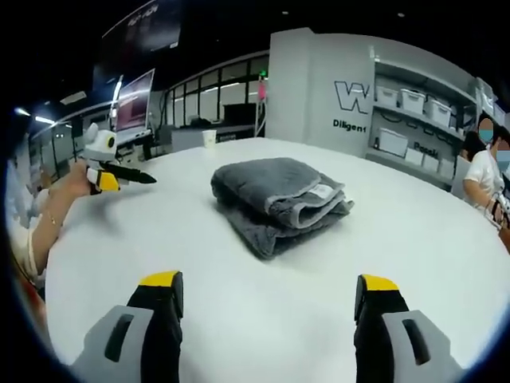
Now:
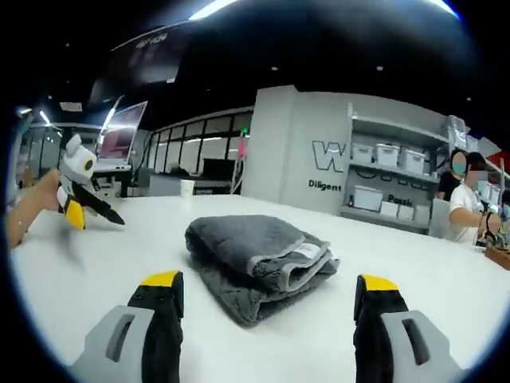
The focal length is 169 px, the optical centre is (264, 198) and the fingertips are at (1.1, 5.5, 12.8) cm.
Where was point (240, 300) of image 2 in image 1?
[259, 236]
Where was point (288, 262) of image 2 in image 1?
[300, 202]
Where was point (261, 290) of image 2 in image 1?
[276, 226]
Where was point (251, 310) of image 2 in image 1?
[268, 245]
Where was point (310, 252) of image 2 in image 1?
[323, 193]
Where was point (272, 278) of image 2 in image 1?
[284, 215]
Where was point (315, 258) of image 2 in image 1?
[328, 199]
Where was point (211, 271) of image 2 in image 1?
[234, 212]
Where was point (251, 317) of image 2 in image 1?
[268, 251]
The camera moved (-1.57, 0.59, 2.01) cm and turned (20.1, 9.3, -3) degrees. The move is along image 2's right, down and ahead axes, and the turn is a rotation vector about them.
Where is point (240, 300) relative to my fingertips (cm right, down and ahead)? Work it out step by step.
Match in image 1: (259, 236)
Lens distortion: too large to triangulate
Estimated depth ≈ 13.9 cm
Right of the camera ≈ -2.3 cm
Down from the camera ≈ 9.7 cm
Offset = (right, down, depth) - fingertips = (-2.3, 9.7, 13.9) - (1.1, 5.5, 12.8) = (-3.4, 4.2, 1.1) cm
If I closed now, would that point be between the fingertips? no
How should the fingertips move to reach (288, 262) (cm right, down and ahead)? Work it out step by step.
Match in image 1: (300, 202)
Lens distortion: too large to triangulate
Estimated depth ≈ 16.3 cm
Right of the camera ≈ 2.5 cm
Down from the camera ≈ 6.6 cm
Offset = (right, down, depth) - fingertips = (2.5, 6.6, 16.3) - (1.1, 5.5, 12.8) = (1.4, 1.1, 3.5) cm
If I closed now, would that point be between the fingertips? no
